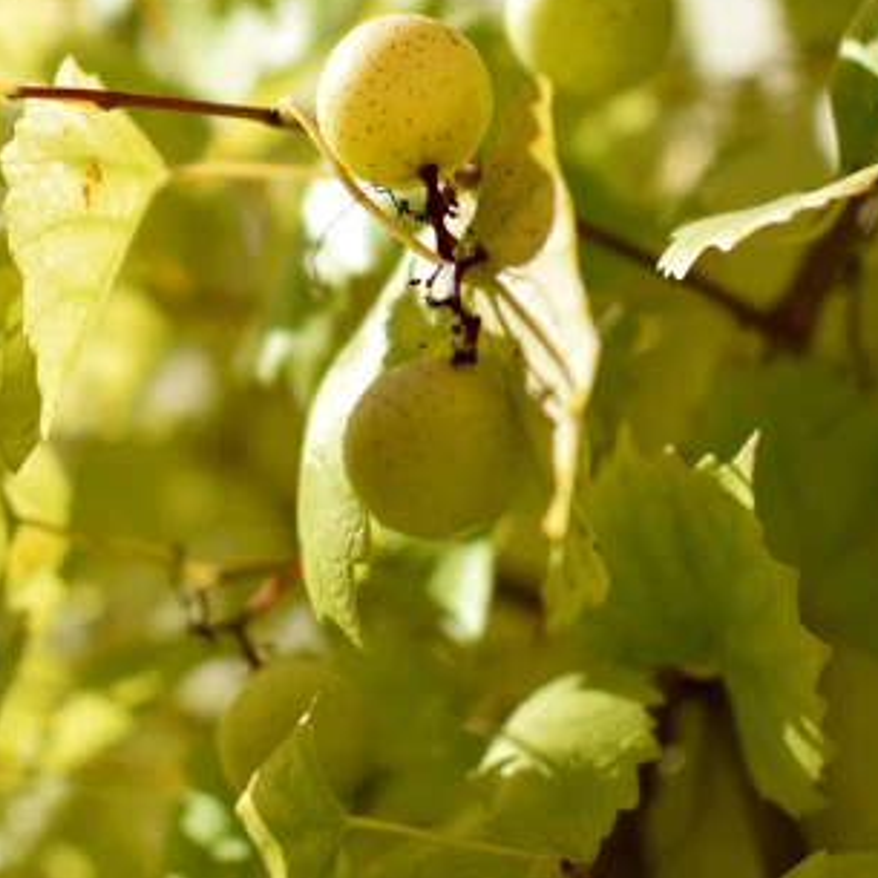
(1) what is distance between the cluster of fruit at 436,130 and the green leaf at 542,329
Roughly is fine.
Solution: The distance is about 0.04m.
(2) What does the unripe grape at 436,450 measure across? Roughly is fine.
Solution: I'd say 0.02m.
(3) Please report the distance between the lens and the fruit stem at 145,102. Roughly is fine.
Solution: About 0.38m.
